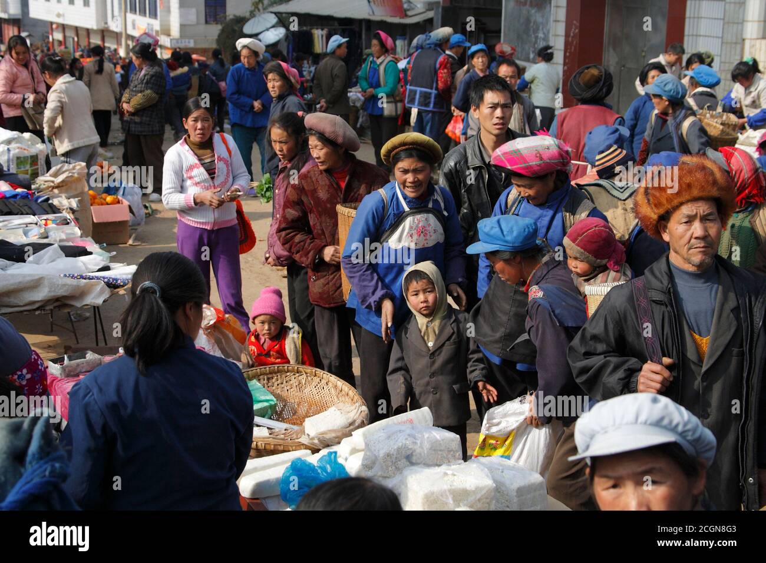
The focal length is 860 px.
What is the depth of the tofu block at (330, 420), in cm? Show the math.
Opposite edges: (303, 431), (351, 418)
True span ≈ 23.8 cm
Span in pixels = √((351 − 303)² + (431 − 418)²) = 50 px
Distance = focal length × true span ÷ span in pixels = 860 × 23.8 ÷ 50 = 409.4 cm
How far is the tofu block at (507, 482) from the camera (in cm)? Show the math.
Opposite edges: (469, 461), (548, 509)
True span ≈ 30.7 cm
Span in pixels = √((548 − 469)² + (509 − 461)²) = 92 px
Distance = focal length × true span ÷ span in pixels = 860 × 30.7 ÷ 92 = 287.0 cm
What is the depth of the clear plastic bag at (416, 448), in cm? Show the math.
Opposite edges: (361, 462), (460, 439)
True span ≈ 35.6 cm
Span in pixels = √((460 − 361)² + (462 − 439)²) = 102 px
Distance = focal length × true span ÷ span in pixels = 860 × 35.6 ÷ 102 = 300.2 cm
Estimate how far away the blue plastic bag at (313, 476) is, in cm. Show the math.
Opposite edges: (279, 493), (338, 458)
True span ≈ 25.6 cm
Span in pixels = √((338 − 279)² + (493 − 458)²) = 69 px
Distance = focal length × true span ÷ span in pixels = 860 × 25.6 ÷ 69 = 319.1 cm
